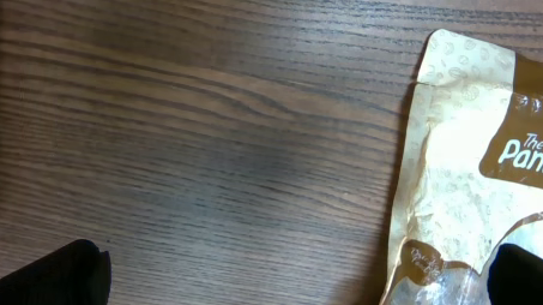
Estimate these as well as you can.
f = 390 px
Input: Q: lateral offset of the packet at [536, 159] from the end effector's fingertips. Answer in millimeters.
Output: Maybe 125 mm right.
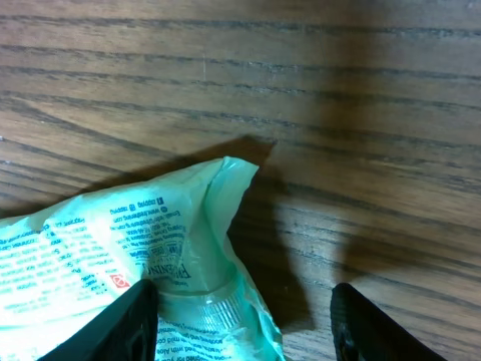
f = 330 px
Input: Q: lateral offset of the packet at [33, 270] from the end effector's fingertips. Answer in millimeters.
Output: Maybe 72 mm left.
